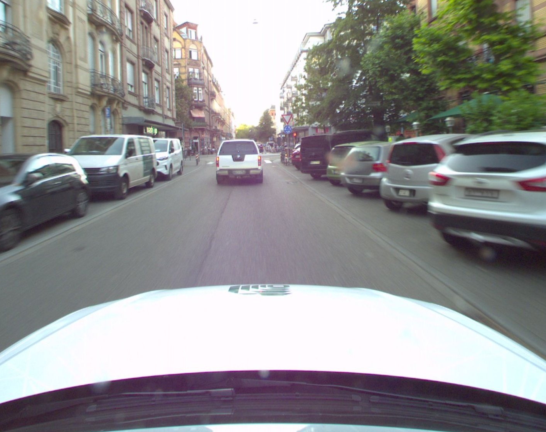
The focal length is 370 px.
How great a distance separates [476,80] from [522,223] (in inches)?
456

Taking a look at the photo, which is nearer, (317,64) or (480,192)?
(480,192)

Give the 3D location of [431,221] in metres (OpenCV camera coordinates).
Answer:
(2.10, 0.03, 5.20)

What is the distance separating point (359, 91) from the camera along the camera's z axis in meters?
23.1

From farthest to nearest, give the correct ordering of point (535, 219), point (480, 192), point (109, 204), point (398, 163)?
point (109, 204)
point (398, 163)
point (480, 192)
point (535, 219)

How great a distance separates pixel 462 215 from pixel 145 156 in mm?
10774

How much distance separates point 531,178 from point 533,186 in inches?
4.1

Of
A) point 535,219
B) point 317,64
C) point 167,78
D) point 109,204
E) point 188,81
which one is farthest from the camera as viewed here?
point 188,81

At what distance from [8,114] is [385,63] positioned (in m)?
17.0

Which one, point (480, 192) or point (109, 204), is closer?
point (480, 192)

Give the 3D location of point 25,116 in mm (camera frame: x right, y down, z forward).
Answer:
(-8450, -3330, 11922)

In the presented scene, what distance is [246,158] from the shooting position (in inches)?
547

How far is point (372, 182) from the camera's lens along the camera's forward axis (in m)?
9.77

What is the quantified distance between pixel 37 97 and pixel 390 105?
68.7ft

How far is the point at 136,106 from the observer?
2371 cm

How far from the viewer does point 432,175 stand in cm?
517

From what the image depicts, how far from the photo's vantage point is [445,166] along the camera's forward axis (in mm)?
5088

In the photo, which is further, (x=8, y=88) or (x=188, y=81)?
(x=188, y=81)

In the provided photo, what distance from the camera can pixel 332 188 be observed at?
41.4 feet

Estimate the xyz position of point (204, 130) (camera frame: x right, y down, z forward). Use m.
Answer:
(-11.34, -13.88, 59.43)

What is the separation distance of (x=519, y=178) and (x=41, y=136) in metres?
14.3

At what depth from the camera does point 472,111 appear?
13131mm

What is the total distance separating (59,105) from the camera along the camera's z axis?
46.6 ft
